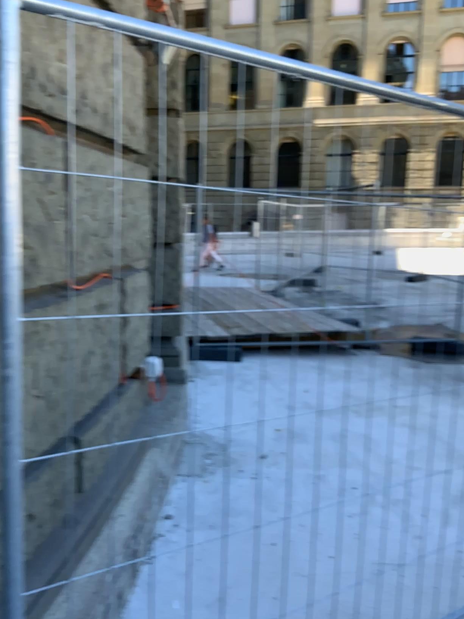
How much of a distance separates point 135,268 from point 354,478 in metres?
2.07

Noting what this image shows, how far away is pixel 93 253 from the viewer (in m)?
2.28

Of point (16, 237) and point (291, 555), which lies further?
point (291, 555)

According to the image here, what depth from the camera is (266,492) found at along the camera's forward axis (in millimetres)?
3707

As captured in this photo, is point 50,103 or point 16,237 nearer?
point 16,237

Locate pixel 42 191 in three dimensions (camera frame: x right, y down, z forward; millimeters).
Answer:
(-567, -352, 1825)

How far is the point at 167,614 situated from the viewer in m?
2.54

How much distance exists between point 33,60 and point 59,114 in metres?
0.22

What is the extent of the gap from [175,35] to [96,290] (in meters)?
1.22

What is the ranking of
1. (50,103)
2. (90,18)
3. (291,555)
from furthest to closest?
(291,555)
(50,103)
(90,18)

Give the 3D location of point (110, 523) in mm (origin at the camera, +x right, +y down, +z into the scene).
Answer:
(-497, 875, 2472)

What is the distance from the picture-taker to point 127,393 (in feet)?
9.18

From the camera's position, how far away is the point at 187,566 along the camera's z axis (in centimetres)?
287

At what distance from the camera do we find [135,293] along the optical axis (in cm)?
289

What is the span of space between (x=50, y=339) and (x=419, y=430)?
360 cm

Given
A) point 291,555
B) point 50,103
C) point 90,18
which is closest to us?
point 90,18

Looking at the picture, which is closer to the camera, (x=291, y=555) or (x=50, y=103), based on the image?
(x=50, y=103)

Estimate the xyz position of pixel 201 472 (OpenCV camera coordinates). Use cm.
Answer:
(-20, 105, 392)

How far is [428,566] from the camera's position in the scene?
118 inches

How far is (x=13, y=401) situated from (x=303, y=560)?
2.26 metres

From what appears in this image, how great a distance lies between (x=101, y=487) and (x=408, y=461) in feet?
8.09

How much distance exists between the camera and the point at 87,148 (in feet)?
7.38

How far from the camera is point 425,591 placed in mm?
2803
